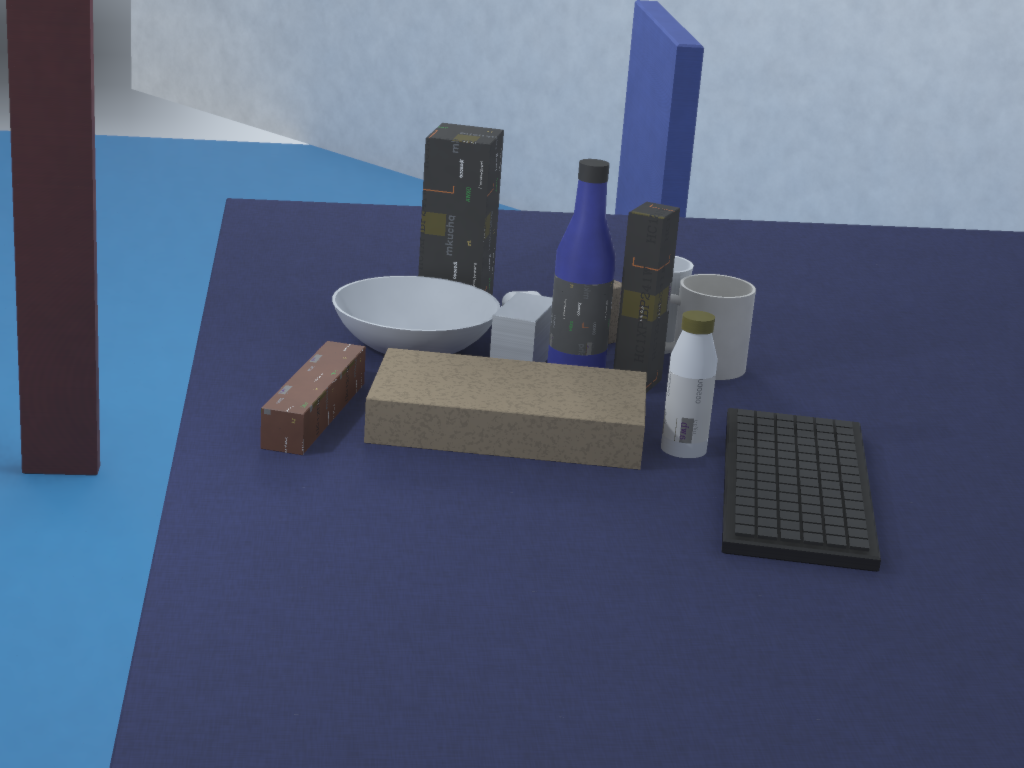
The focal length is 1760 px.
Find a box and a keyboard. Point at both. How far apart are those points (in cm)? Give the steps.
Box: pixel (312, 398), depth ≈ 161.4 cm
Keyboard: pixel (798, 491), depth ≈ 156.3 cm
Gap across the image ≈ 44.4 cm
Depth gap = 161.4 − 156.3 = 5.1 cm
Straight-line distance = √(gap across the image² + depth gap²) = √(44.4² + 5.1²) = 44.7 cm
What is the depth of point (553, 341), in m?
1.785
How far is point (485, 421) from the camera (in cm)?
161.2
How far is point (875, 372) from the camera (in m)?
1.904
